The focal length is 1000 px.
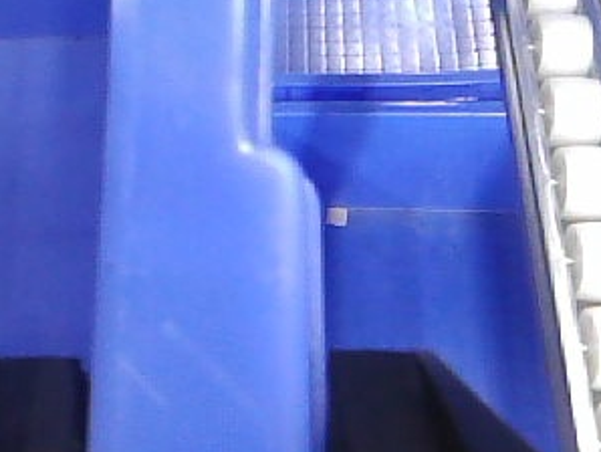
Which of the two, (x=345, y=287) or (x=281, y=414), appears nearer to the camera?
(x=281, y=414)

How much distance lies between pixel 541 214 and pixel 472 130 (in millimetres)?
465

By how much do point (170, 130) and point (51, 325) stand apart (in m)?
0.192

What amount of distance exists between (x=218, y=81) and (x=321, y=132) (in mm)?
771

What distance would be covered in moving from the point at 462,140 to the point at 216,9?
2.573 feet

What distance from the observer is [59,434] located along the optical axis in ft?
0.310

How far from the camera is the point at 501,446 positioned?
9.6 cm

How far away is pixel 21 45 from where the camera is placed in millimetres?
298

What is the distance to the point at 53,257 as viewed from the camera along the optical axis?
282mm

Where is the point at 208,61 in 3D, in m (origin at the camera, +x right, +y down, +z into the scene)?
(-0.009, -0.017, 0.101)

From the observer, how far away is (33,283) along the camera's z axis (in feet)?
0.919

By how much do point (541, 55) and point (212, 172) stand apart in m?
0.376

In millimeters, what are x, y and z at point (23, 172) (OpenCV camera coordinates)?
(-83, -16, 289)

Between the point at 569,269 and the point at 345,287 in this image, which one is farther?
the point at 345,287

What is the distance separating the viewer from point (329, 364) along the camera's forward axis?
0.109 m

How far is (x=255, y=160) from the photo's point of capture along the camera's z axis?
0.097m

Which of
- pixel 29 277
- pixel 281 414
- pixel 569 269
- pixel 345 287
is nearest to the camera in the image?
pixel 281 414

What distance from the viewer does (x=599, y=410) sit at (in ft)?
1.190

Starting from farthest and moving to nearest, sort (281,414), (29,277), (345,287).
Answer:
(345,287) → (29,277) → (281,414)

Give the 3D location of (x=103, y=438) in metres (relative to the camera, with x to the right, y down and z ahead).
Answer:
(-0.018, 0.019, 0.090)

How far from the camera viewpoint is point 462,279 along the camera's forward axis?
917 mm

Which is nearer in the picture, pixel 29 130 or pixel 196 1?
pixel 196 1
